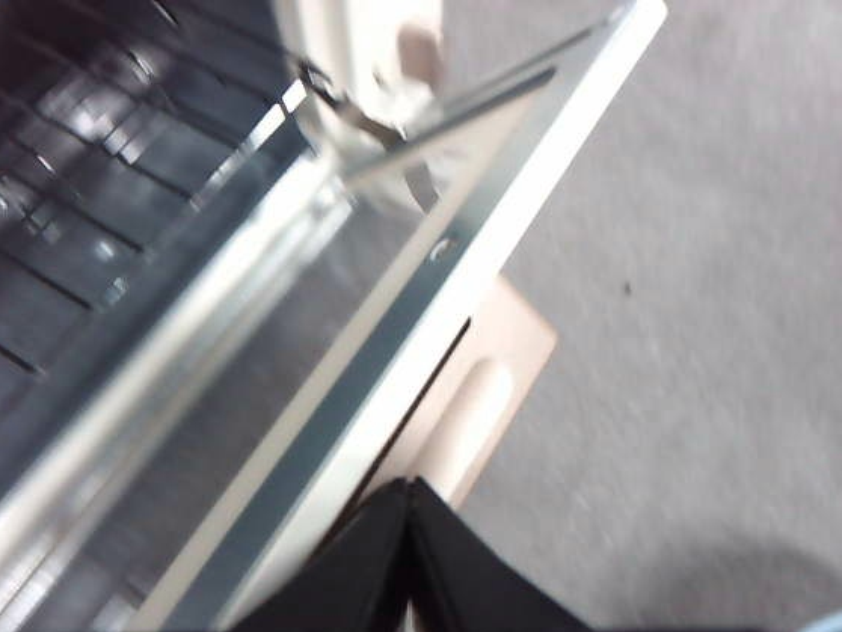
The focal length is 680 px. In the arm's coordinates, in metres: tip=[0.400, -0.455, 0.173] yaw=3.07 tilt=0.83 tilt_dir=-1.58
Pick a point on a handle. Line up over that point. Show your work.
Handle: at (494, 385)
Going straight down, the gripper lands at: (439, 622)
Gap right in the image ≈ 0.016 m
Gap up in the image ≈ 0.029 m
Image right, in the arm's axes = (cos(yaw), sin(yaw)) = (cos(3.07), sin(3.07)) = (-0.997, 0.072)
Image up, in the arm's axes = (-sin(yaw), cos(yaw)) = (-0.072, -0.997)
Move = gap right × image right + gap up × image up = 0.016 × (-0.997, 0.072) + 0.029 × (-0.072, -0.997) = (-0.018, -0.028) m
Target = tip + move = (0.400, -0.455) + (-0.018, -0.028) = (0.382, -0.483) m
Distance to move = √((-0.018)² + (-0.028)²) = 0.033 m
Lined up to begin with (within 0.02 m)? 0.033 ≥ 0.02, so no
